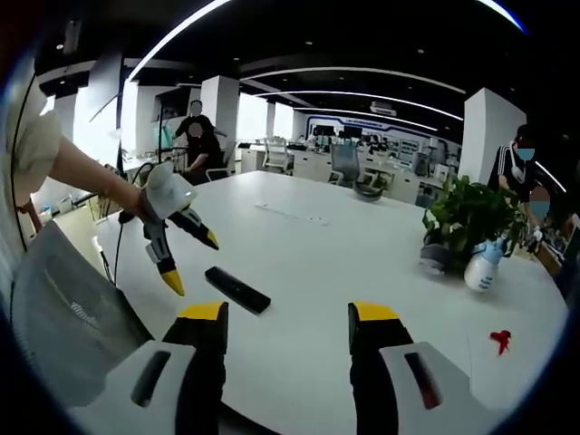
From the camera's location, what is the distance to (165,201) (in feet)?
0.763

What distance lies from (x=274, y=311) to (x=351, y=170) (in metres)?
2.282

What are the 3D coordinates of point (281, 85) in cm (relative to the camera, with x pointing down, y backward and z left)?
(-365.0, -438.6, 18.2)

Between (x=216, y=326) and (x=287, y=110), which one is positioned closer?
(x=216, y=326)

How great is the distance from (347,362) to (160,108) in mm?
2336

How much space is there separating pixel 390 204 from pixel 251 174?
0.909 metres

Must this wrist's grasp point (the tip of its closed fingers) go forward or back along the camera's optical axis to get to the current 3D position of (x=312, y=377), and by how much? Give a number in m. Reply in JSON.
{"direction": "forward", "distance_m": 0.065}

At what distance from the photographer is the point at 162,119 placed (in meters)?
1.568

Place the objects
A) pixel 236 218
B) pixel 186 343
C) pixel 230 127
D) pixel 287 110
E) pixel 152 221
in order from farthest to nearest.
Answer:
pixel 287 110 → pixel 230 127 → pixel 236 218 → pixel 152 221 → pixel 186 343

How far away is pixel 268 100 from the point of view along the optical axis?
16.770 feet

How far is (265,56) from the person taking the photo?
2.717 meters

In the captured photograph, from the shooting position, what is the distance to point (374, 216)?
74.1 centimetres

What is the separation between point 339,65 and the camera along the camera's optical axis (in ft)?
9.011

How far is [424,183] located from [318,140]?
349.4cm

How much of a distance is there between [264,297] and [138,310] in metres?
0.251

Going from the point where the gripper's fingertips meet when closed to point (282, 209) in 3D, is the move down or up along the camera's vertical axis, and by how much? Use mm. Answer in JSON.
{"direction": "up", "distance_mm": 85}

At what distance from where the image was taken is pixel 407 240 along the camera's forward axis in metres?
0.562

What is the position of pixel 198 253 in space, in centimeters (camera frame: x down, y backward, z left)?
(9.0, -43.6, 22.5)

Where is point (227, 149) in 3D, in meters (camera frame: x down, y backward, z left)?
(-0.903, -2.359, 0.815)

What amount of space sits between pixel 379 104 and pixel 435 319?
6.092 meters

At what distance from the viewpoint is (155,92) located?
280.2 centimetres

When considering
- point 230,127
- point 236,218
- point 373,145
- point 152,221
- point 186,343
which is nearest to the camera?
point 186,343

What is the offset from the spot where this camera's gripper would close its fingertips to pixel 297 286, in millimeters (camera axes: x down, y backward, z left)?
(84, -239, -8)

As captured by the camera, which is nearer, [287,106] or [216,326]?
[216,326]

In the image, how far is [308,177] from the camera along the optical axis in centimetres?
293.4

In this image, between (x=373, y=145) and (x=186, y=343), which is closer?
(x=186, y=343)

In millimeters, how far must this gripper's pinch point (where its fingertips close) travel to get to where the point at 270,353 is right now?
179
